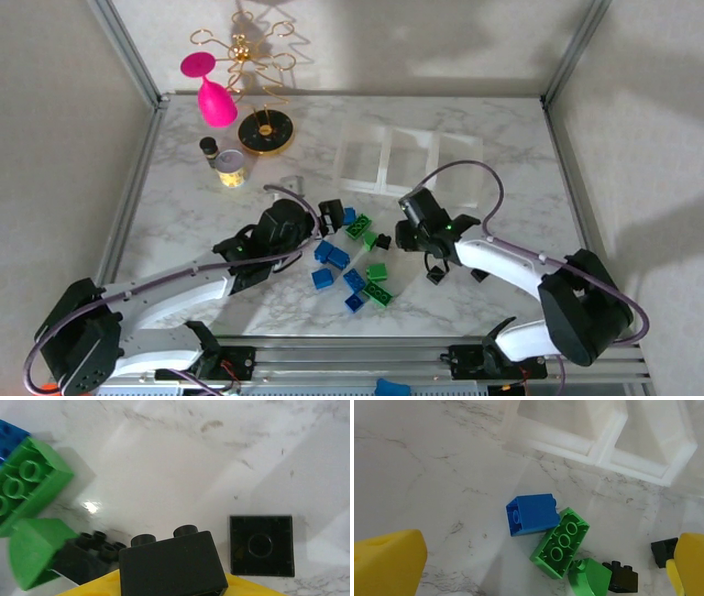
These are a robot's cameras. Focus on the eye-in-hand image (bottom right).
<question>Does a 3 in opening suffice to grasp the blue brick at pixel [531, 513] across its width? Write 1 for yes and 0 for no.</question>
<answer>1</answer>
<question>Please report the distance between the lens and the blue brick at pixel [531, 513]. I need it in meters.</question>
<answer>0.229</answer>
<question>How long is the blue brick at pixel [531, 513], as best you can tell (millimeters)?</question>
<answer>50</answer>
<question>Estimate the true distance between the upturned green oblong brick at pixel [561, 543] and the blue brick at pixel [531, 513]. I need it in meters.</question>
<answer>0.051</answer>
